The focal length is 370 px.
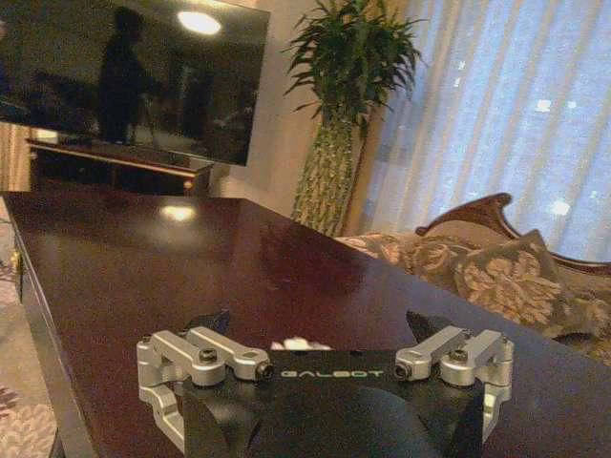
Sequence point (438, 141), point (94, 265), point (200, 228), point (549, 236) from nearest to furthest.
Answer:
point (94, 265), point (200, 228), point (549, 236), point (438, 141)

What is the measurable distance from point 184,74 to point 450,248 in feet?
5.975

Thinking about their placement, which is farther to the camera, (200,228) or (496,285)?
(496,285)

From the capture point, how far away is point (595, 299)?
4.028ft

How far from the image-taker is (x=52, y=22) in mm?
2081

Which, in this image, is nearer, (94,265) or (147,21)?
(94,265)

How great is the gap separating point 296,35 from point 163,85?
1.035m

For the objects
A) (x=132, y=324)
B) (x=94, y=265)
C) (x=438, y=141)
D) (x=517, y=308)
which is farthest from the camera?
(x=438, y=141)

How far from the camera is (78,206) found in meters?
0.581

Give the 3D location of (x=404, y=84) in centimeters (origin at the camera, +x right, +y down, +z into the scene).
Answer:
(59.0, -84.4, 213.5)

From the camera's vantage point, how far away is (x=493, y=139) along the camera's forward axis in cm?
224.1

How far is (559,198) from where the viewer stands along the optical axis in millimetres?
2007

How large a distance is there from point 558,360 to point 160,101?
7.889ft

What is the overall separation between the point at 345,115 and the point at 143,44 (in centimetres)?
125.9

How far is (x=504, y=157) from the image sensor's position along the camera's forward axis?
7.225ft

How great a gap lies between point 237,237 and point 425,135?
227.7 centimetres

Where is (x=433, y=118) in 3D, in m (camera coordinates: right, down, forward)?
(0.889, -0.757, 2.501)

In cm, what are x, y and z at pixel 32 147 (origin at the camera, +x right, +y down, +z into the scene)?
(-170.6, -53.3, 234.6)

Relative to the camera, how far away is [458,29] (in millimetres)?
2344

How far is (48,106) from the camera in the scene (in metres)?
2.215

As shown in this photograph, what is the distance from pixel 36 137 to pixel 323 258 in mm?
2920

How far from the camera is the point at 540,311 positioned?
118.0 cm

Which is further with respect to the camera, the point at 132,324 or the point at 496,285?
the point at 496,285
